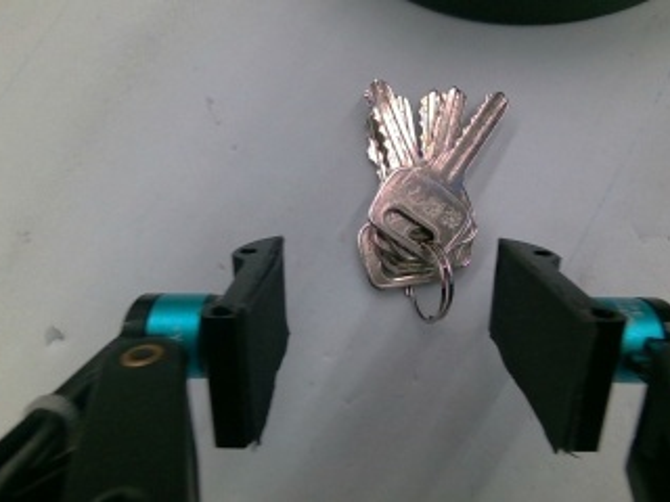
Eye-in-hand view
Question: Depth reading at the spot at (174, 346) (mm)?
Answer: 71 millimeters

Question: Given the spot at (233, 440) and the spot at (394, 440), return the one farther from the camera.
Answer: the spot at (394, 440)

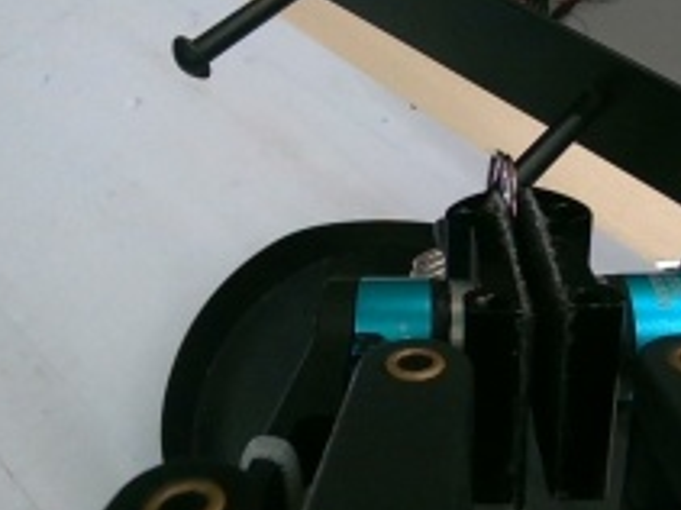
Question: Depth reading at the spot at (530, 221) (mm)?
Answer: 101 millimeters

Question: Given the spot at (156, 169) and the spot at (295, 20), return the one farther from the camera.
Answer: the spot at (295, 20)

